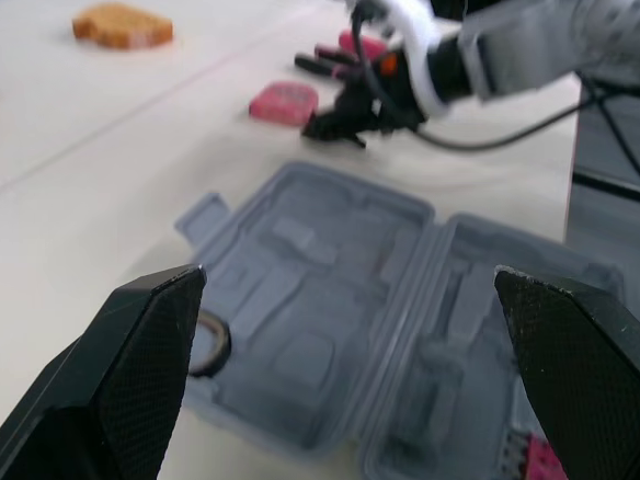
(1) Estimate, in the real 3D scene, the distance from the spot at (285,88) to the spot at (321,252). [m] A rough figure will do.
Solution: 0.23 m.
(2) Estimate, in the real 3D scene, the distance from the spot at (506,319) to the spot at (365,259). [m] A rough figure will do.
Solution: 0.18 m.
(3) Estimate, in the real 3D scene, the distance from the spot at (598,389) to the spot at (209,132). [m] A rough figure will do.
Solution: 0.38 m.
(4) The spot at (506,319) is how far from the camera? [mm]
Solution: 100 mm.
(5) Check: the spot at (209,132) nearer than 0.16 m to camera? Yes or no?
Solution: No.
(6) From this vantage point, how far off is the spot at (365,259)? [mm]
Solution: 281 mm.
